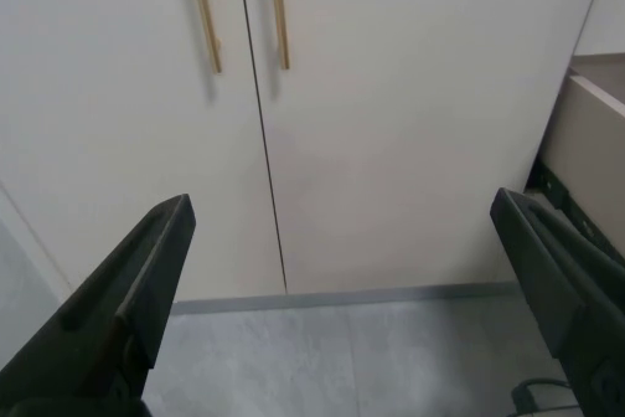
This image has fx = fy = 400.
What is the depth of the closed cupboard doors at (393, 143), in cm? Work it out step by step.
Physical size ≈ 40.4 cm
Endpoints: (267, 143), (538, 143)
Size in the image = 538 - 267 = 271 px
Depth = focal length * physical size / size in the image = 400 * 40.4 / 271 = 59.6 cm
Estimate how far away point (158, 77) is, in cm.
49.3
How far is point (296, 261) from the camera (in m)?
0.737
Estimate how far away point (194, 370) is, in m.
0.806
